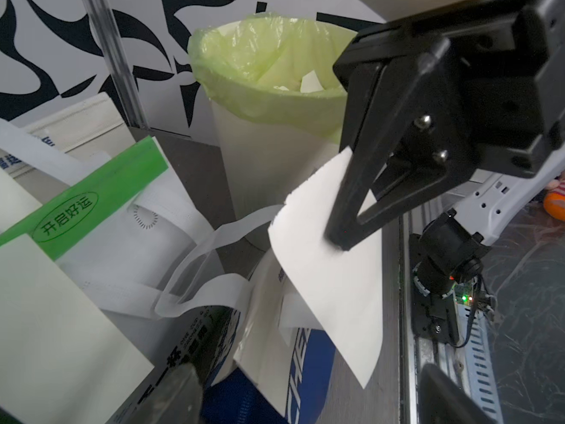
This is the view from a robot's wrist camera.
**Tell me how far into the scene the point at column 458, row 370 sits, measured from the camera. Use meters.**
0.399 m

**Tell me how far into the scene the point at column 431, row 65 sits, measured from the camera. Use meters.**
0.106 m

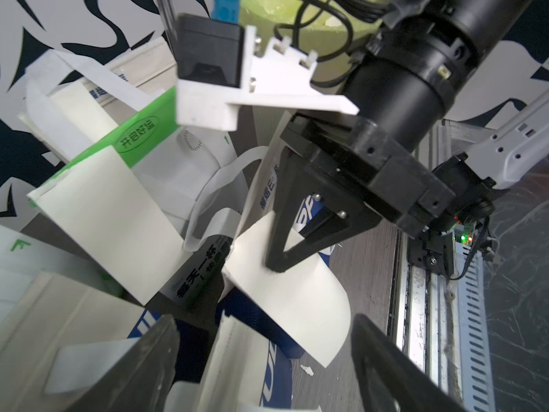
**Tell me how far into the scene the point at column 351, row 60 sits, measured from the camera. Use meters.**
0.132 m

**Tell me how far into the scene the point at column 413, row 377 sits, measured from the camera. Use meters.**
0.068 m

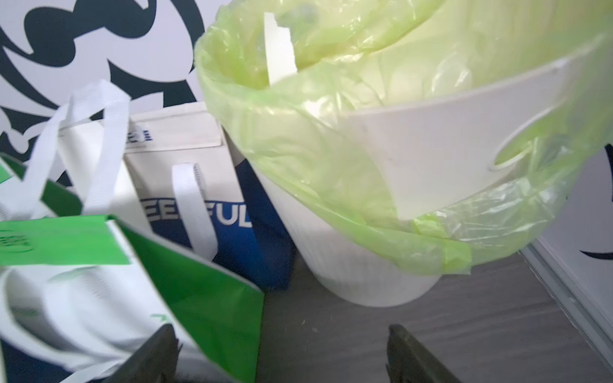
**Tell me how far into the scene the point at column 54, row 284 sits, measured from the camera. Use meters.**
0.164 m

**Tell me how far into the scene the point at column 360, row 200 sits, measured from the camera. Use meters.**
0.143 m

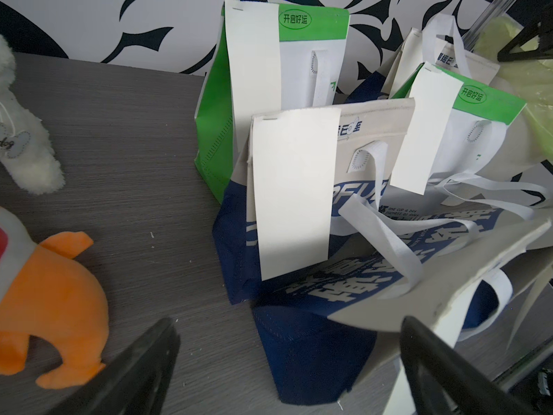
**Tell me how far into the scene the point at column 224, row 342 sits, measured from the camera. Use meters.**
0.307 m

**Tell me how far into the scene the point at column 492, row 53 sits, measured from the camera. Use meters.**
0.379 m

